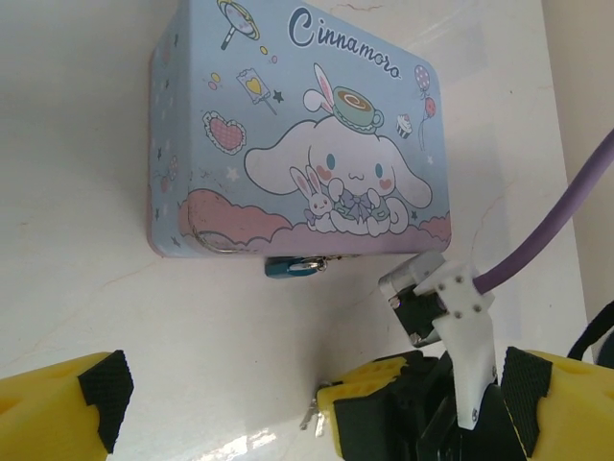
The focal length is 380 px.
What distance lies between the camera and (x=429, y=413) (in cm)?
19.0

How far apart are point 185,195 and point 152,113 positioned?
8.6cm

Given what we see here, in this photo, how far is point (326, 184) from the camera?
0.19 m

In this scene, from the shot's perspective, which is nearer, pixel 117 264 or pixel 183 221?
pixel 183 221

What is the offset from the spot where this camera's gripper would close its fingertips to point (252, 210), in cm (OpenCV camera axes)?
(-2.5, -4.3, 6.7)

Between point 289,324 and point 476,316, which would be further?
point 289,324

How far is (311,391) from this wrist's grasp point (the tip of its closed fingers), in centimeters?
17.8

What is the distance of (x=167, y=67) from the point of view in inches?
7.13

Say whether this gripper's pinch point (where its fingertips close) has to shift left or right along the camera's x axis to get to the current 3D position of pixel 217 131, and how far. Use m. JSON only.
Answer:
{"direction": "left", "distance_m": 0.039}

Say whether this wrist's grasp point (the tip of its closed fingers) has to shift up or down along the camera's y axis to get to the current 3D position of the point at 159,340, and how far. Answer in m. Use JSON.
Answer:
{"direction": "down", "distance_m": 0.024}

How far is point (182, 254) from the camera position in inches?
7.61

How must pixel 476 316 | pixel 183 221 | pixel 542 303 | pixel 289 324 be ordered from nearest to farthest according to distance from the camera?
1. pixel 183 221
2. pixel 476 316
3. pixel 289 324
4. pixel 542 303

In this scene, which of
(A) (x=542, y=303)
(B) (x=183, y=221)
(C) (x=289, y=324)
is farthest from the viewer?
(A) (x=542, y=303)

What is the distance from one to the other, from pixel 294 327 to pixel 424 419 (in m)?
0.10

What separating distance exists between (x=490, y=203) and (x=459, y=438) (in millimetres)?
317

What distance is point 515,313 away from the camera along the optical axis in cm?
43.6

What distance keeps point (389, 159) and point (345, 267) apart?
100 mm

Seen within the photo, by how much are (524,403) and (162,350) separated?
0.573ft

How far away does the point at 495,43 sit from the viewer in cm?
49.0

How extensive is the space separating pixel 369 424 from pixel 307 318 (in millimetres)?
80

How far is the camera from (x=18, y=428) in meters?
0.06

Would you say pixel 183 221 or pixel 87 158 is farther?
pixel 87 158

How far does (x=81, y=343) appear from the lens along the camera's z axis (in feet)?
0.59

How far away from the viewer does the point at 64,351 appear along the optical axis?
0.576 ft

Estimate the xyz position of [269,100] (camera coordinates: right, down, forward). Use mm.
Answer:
(-18, -59, 172)

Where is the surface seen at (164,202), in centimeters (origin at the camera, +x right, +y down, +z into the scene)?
(-6.7, -1.3, 17.7)

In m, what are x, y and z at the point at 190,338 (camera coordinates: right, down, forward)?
(-0.066, 0.061, 0.211)
